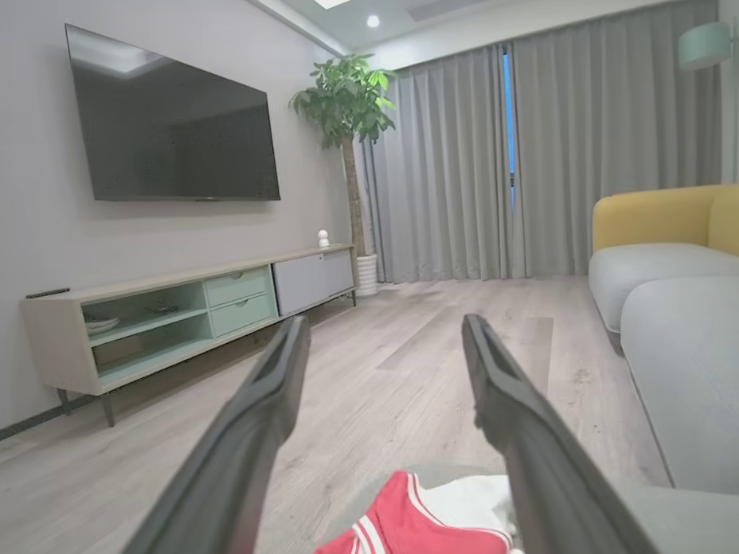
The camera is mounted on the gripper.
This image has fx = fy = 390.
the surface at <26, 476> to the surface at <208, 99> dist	2.0 metres
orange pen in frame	0
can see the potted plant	1
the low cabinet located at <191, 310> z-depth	1.9 metres
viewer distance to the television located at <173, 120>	2.1 metres
